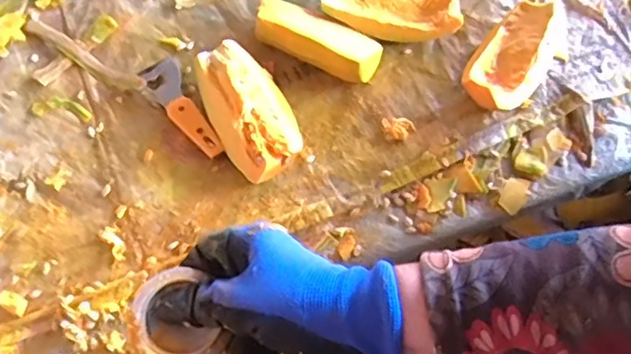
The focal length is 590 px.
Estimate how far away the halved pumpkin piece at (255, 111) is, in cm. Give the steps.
Edges: (215, 49), (280, 173)
Physical size ≈ 14.2 cm
Apparent size = √((280 − 215)² + (173 − 49)²) = 140 px
Distance from the camera = focal length × physical size ÷ apparent size = 590 × 14.2 ÷ 140 = 59.8 cm
